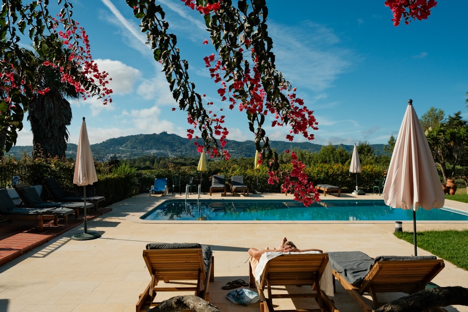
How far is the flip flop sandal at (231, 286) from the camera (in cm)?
419.5
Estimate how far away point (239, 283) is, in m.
4.27
